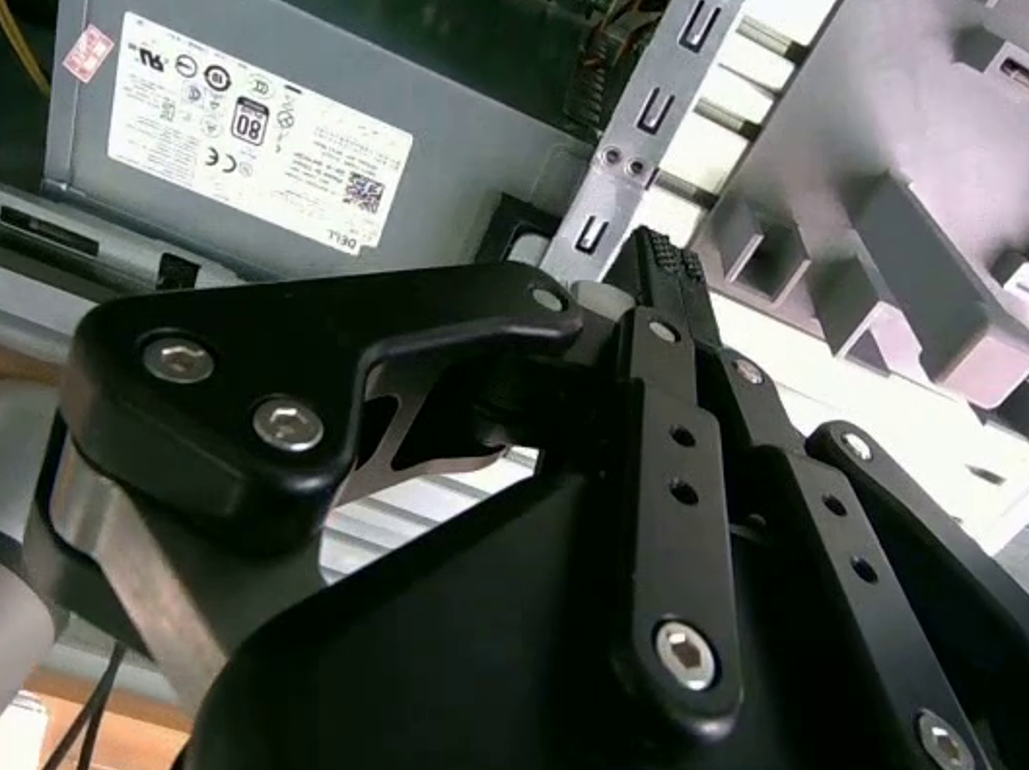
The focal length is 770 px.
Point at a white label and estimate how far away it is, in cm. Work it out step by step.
Pixel: (212, 125)
Opposite edges: (117, 84), (392, 197)
Size in pixels = sqrt((392 - 117)^2 + (197 - 84)^2) = 297 px
Real size: about 7.7 cm
Distance = focal length * real size / size in pixels = 770 * 7.7 / 297 = 20.0 cm
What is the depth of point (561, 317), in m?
0.112
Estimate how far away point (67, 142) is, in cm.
21.2
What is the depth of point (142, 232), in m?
0.225
